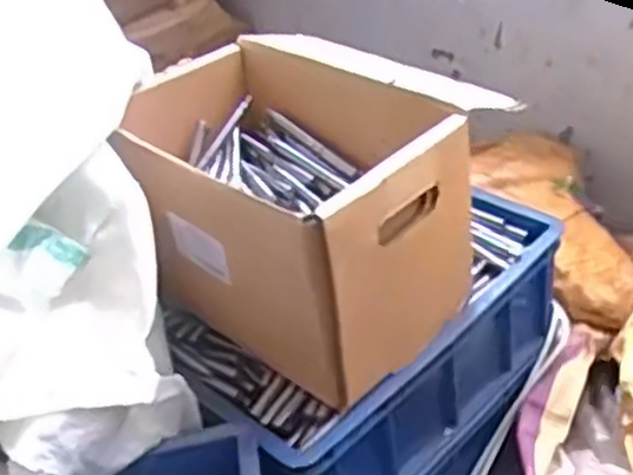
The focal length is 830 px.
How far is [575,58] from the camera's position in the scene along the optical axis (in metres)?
1.123

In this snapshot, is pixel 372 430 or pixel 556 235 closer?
pixel 372 430

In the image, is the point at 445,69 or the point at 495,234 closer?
the point at 495,234

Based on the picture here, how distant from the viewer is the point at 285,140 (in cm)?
82.0

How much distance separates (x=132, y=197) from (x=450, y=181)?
25.3cm

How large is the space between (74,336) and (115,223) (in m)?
0.088

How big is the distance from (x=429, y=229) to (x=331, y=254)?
0.383 ft

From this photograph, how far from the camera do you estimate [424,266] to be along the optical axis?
691 mm

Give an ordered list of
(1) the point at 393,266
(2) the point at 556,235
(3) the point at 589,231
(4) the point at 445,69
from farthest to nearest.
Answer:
(4) the point at 445,69
(3) the point at 589,231
(2) the point at 556,235
(1) the point at 393,266

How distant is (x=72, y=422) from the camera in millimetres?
591

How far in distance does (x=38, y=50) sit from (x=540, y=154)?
676mm

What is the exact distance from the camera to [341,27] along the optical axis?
136.9 cm

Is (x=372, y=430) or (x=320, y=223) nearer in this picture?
(x=320, y=223)

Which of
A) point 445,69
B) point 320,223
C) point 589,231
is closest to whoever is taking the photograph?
point 320,223

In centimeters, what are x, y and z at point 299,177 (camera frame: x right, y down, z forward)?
(-1.6, -5.7, 79.4)

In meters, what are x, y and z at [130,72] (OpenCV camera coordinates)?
(-0.164, -0.145, 0.740)

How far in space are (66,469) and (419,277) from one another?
31.1 cm

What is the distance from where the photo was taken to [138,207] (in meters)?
0.625

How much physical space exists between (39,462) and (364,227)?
0.280m

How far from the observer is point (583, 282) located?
0.987m

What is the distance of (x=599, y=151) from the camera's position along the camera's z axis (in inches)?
46.22

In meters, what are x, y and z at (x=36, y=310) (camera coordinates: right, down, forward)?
(-0.204, 0.053, 0.613)

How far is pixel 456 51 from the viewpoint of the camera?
124.5 cm
